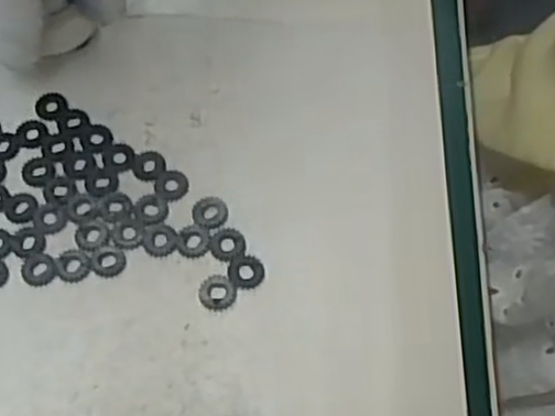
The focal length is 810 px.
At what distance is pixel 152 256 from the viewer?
24.0 centimetres

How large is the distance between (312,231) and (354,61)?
0.07 metres

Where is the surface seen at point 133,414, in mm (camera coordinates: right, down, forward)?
(-40, 57, 218)

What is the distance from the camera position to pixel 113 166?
255 mm

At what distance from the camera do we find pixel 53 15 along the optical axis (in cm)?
26.0

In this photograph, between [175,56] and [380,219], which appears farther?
[175,56]

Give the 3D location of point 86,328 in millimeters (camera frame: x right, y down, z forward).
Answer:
(-56, 35, 229)

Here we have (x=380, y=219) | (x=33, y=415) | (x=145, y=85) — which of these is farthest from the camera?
(x=145, y=85)

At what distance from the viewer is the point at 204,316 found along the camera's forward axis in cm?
23.2

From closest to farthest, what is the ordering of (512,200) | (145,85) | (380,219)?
(380,219)
(145,85)
(512,200)

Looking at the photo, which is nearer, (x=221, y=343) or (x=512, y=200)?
(x=221, y=343)

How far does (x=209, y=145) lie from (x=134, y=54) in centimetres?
4.6

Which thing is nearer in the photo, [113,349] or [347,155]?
[113,349]

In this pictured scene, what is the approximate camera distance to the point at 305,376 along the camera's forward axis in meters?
0.22

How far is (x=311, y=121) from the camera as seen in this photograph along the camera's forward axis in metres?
0.26

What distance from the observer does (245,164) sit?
0.26m

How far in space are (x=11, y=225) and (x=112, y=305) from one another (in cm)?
4.2

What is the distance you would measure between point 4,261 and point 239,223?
2.85 inches

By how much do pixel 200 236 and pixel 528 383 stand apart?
0.17 meters

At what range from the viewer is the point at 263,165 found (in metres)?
0.26

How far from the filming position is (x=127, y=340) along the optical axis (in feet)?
0.75

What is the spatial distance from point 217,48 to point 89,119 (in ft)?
0.16

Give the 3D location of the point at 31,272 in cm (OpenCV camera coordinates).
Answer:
(-7.4, 1.9, 23.5)
